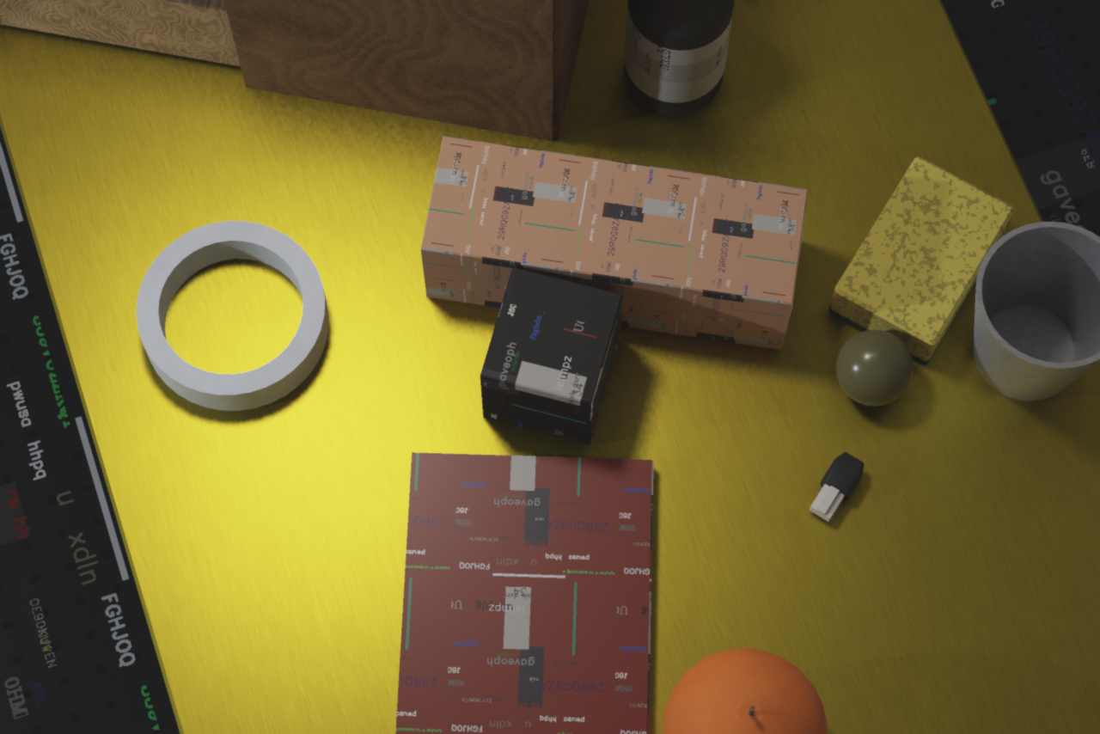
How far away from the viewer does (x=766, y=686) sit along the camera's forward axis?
113.6 centimetres

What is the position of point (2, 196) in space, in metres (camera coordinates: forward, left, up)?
(2.218, 0.508, 0.158)

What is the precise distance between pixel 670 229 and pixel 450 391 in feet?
0.481

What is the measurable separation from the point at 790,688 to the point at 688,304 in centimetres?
21.3

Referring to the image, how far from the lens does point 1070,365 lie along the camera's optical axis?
1.186 metres

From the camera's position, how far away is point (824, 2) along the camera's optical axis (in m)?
1.350

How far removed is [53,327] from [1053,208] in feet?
3.033

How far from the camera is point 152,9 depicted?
128.6 cm

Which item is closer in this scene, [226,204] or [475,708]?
[475,708]

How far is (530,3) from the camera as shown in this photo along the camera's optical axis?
1.181m

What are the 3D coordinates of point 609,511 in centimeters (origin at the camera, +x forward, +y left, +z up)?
(123.0, -3.1, -7.4)

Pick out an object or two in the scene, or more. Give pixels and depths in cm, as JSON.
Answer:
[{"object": "sponge", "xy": [920, 259], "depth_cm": 125.8}]

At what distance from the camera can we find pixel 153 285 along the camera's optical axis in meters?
1.261

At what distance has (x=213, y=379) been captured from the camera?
124.2cm

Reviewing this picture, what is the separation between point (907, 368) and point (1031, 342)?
0.081 meters

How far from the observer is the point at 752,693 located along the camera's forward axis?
113.4 centimetres

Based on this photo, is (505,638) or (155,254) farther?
(155,254)
